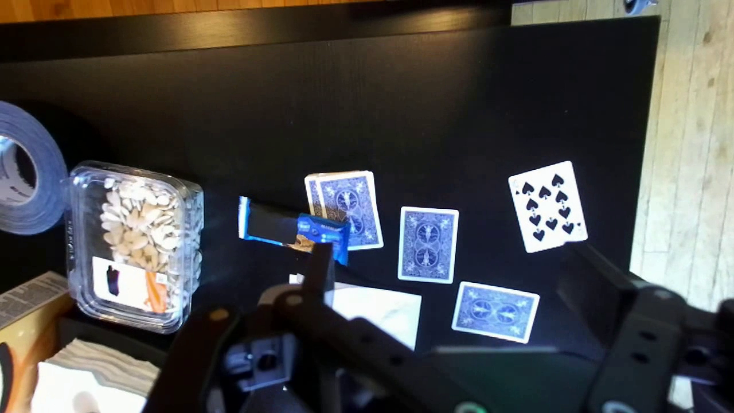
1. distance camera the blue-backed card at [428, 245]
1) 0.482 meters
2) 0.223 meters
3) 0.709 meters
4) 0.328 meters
1
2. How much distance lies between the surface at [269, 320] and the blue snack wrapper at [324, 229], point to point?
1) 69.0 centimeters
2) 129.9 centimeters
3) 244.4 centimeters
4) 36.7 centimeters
4
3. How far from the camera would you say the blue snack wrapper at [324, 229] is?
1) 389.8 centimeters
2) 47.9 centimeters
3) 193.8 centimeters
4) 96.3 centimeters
2
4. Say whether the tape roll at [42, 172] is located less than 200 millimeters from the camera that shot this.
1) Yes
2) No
2
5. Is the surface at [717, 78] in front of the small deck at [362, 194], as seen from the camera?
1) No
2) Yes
1
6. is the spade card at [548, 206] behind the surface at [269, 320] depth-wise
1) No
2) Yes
2
